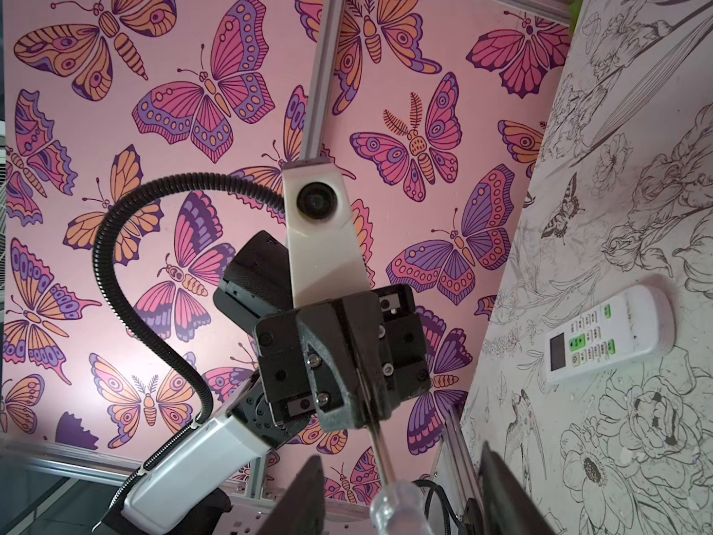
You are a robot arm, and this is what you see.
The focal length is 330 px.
For my lab report, what is the width of the white remote control at (625, 332)? (in centimetres) No need to be exact. 5 centimetres.
